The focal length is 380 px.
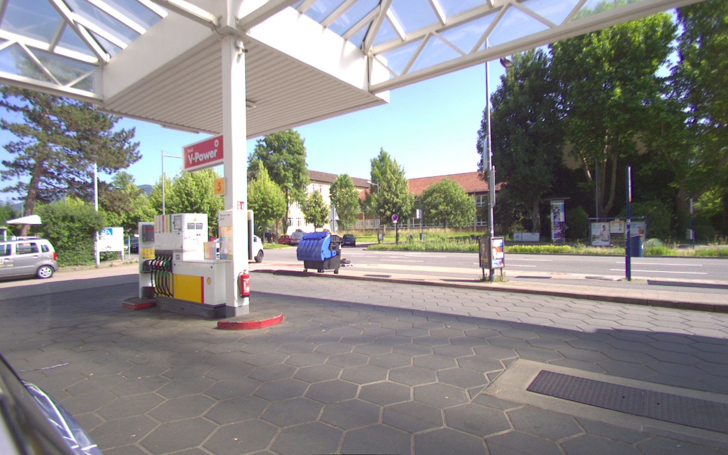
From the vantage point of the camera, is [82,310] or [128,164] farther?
[128,164]

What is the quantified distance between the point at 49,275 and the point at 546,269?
2134 centimetres

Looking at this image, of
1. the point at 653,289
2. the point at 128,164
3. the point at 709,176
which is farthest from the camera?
the point at 709,176

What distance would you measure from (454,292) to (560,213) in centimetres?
3298

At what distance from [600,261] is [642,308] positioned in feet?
47.7

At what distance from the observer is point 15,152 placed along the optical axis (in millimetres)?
26606

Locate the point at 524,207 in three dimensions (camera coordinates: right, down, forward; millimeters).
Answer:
(20682, -2217, 47099)

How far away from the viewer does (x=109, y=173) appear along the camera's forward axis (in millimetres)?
26433

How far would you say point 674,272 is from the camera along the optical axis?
1482cm

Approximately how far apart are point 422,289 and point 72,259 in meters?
18.4

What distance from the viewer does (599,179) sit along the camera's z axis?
41428 millimetres

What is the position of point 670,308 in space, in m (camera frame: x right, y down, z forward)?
(5.84, 1.50, 7.08)

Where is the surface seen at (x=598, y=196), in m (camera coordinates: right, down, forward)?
(24.88, -3.04, 39.18)

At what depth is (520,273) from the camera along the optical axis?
14.7m

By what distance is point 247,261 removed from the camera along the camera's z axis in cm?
670

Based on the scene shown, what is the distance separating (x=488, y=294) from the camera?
8862mm

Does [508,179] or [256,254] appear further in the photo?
[508,179]

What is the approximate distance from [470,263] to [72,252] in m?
20.4

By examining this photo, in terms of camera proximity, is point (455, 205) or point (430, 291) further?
point (455, 205)

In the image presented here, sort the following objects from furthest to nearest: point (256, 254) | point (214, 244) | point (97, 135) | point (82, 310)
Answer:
point (97, 135) > point (82, 310) > point (214, 244) > point (256, 254)

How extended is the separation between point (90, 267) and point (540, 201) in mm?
39331

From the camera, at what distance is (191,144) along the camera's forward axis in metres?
7.52

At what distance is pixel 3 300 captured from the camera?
10.5m
